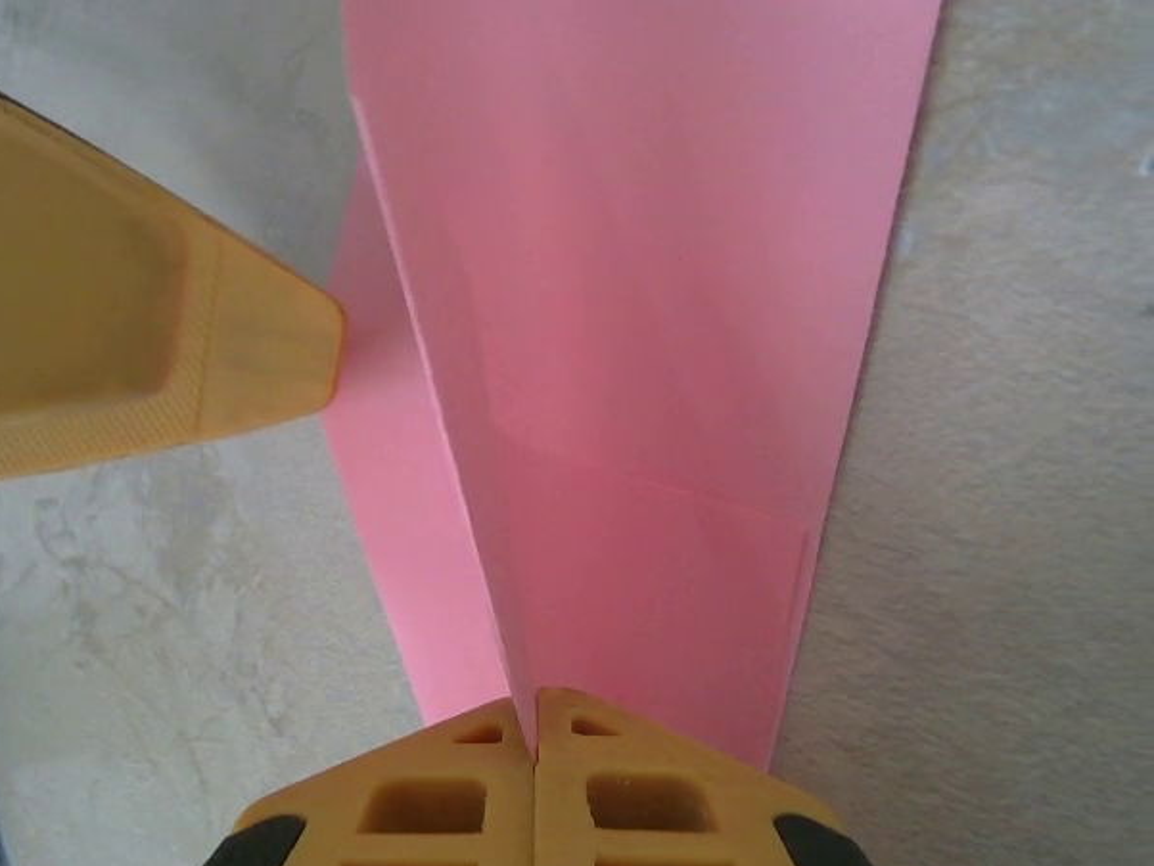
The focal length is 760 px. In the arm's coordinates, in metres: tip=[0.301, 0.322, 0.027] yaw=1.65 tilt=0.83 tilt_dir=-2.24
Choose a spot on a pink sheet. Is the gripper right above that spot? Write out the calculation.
Pink sheet: at (637, 196)
Spot straight below the gripper: (614, 700)
Error right in the image ≈ 0.006 m
Error up in the image ≈ 0.071 m
Image right, in the arm's axes = (cos(yaw), sin(yaw)) = (cos(1.65), sin(1.65)) = (-0.079, 0.997)
Image up, in the arm's axes = (-sin(yaw), cos(yaw)) = (-0.997, -0.079)
Move = error right · image right + error up · image up = 0.006 · (-0.079, 0.997) + 0.071 · (-0.997, -0.079) = (-0.071, 0.000) m
Goal = tip + move = (0.301, 0.322) + (-0.071, 0.000) = (0.230, 0.322) m
Length of the move = √((-0.071)² + 0.000²) = 0.071 m
Lined up (within 0.02 m)? 0.071 ≥ 0.02, so no
